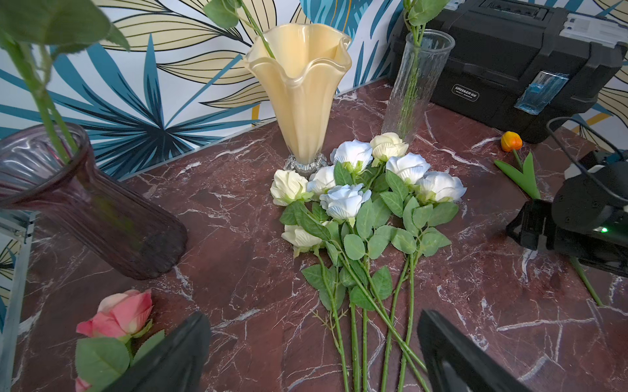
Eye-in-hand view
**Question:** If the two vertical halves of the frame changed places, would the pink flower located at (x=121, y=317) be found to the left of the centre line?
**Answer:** no

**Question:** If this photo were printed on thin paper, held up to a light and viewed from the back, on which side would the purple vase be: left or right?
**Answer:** right

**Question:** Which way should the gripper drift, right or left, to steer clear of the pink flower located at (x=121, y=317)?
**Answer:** right

